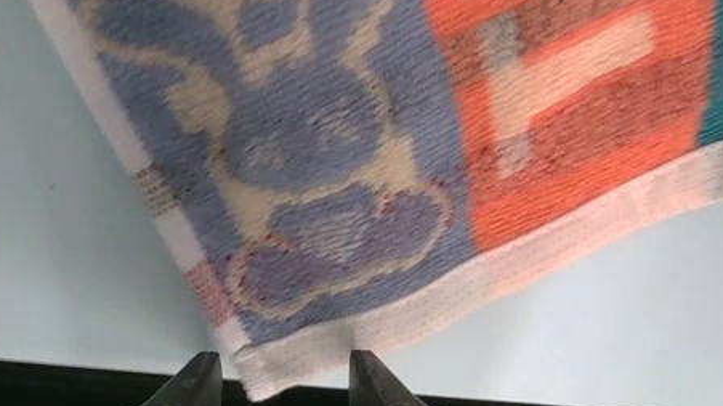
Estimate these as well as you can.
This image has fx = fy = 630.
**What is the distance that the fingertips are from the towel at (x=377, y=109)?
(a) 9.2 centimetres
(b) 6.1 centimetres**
(b) 6.1 centimetres

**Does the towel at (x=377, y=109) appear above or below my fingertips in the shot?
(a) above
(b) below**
(a) above

